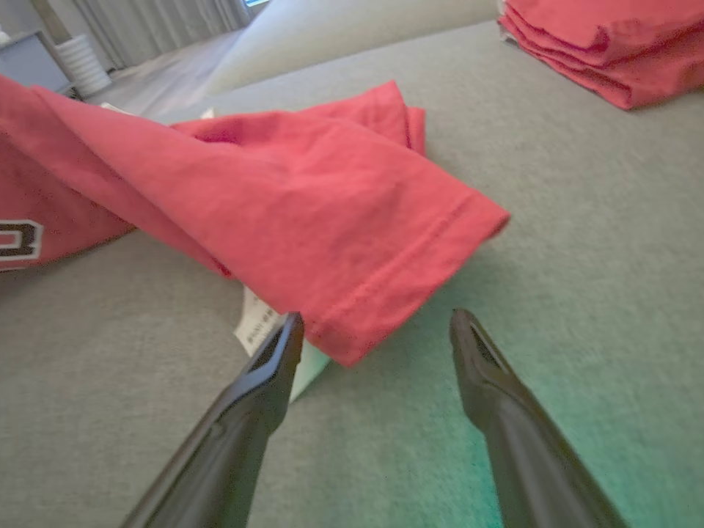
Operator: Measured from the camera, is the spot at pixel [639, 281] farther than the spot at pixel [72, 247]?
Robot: No
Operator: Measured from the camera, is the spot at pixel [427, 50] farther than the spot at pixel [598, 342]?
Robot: Yes
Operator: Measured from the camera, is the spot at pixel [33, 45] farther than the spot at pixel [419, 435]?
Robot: Yes
